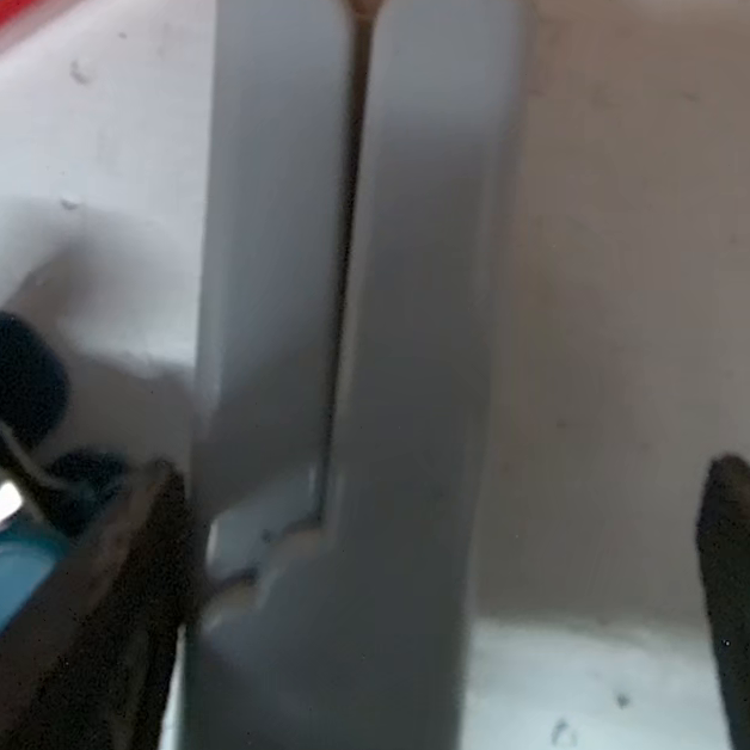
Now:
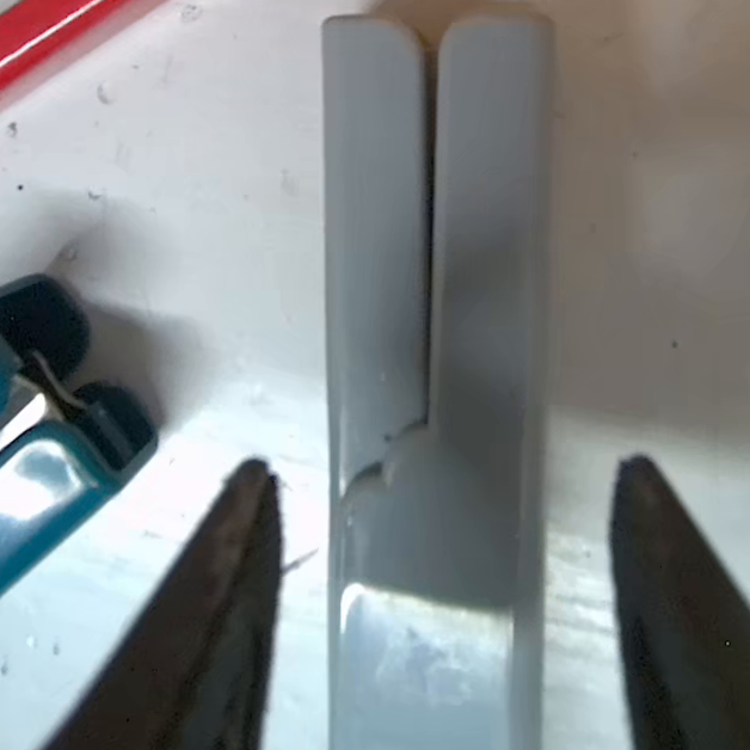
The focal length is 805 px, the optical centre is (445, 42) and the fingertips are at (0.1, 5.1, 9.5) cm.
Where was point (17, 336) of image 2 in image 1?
out of view
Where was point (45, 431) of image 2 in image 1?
[13, 534]
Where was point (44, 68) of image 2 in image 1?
[0, 36]
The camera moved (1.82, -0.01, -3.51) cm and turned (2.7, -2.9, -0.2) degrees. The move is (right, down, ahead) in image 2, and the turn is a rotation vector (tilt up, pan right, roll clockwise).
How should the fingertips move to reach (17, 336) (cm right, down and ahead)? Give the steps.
In image 1: out of view, so can't triangulate
Estimated depth ~ 13.7 cm
Right of the camera ~ -7.3 cm
Down from the camera ~ 4.7 cm
Offset = (right, down, depth) - fingertips = (-7.3, 4.7, 13.7) - (0.1, 5.1, 9.5) = (-7.4, -0.4, 4.2) cm
Would the fingertips close on that exact spot? no
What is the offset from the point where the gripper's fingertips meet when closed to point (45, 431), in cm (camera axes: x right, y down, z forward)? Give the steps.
In image 1: (13, 534)
Lens distortion: small
With the camera's turn undone = (13, 534) rotated by (-2.7, 2.9, 0.2) degrees = (50, 573)
Shift in y = 573 - 431 = 142 px
Pixels from centre = 573 - 42 = 531 px
Depth = (focal length * move down - pixels from centre * move ahead) / shift = (805 * (-0.01) - 531 * (-3.51)) / 142 = (-8.05 - (-1863.81)) / 142 = 1855.76 / 142 = 13.1 cm
Right of the camera ~ -6.5 cm
Down from the camera ~ 5.9 cm
Offset = (right, down, depth) - fingertips = (-6.5, 5.9, 13.1) - (0.1, 5.1, 9.5) = (-6.6, 0.8, 3.6) cm
Would the fingertips close on that exact spot? no
